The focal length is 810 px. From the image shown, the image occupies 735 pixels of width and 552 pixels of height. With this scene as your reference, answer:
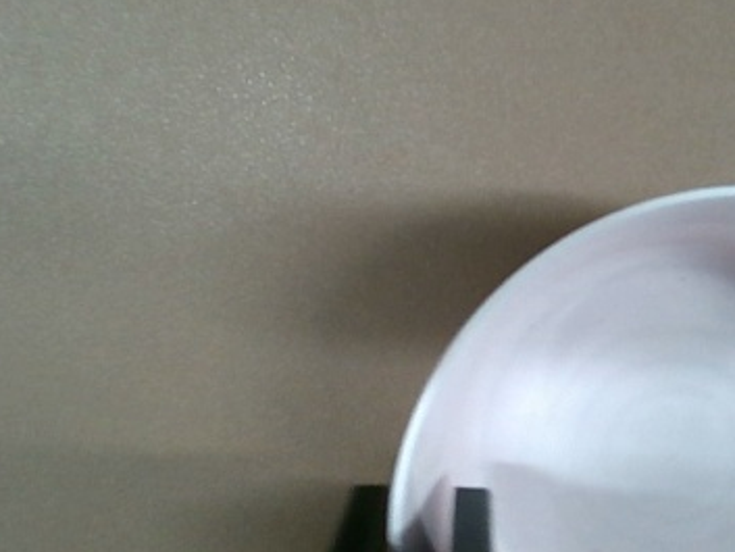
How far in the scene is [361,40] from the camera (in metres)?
0.174

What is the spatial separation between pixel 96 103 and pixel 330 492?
99mm

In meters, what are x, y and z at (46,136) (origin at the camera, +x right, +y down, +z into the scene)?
(-0.068, -0.030, 0.182)

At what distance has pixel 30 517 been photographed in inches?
7.52

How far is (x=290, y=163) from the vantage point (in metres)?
0.178

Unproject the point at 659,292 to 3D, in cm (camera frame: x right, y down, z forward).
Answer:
(6.1, 0.3, 16.3)

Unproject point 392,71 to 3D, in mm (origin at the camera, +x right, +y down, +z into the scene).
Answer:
(6, -44, 174)

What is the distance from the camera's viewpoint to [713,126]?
0.552 ft

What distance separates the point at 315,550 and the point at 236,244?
71mm

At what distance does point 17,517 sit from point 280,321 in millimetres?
74

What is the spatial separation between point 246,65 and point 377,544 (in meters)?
0.102

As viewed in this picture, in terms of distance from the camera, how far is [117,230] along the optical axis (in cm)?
18.3

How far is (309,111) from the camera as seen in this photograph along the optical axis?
17.6 cm

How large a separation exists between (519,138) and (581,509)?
82 millimetres

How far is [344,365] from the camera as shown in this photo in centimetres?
18.1

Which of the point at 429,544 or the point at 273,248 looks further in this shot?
the point at 273,248

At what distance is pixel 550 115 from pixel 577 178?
1.5 cm

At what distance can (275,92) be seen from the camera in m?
0.177

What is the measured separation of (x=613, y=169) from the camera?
0.171 m

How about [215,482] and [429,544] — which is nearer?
[429,544]
